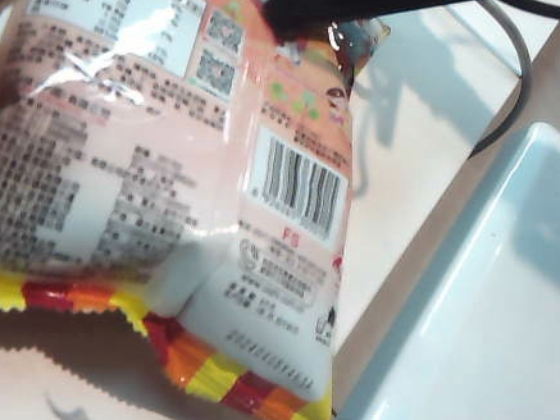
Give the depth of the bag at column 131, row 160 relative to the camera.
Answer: 14.2 centimeters
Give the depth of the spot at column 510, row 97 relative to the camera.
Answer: 39.2 centimeters
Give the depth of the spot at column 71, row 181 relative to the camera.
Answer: 13.4 centimeters
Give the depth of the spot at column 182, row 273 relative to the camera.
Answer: 15.0 centimeters
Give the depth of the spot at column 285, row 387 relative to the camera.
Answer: 16.8 centimeters
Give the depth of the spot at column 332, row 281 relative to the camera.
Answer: 17.7 centimeters
